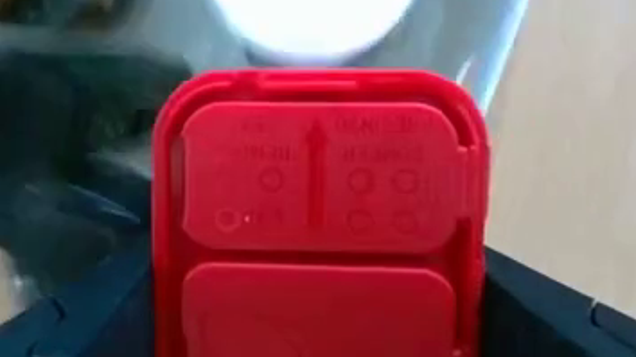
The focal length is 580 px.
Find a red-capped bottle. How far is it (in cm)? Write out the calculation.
Location: (317, 253)
Opposite edges: (153, 266), (484, 270)
Span in pixels = √((484 − 153)² + (270 − 266)²) = 331 px
True span ≈ 4.6 cm
Depth = focal length × true span / span in pixels = 580 × 4.6 / 331 = 8.1 cm
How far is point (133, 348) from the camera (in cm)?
7.7
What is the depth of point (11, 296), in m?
0.263
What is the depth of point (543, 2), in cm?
21.2
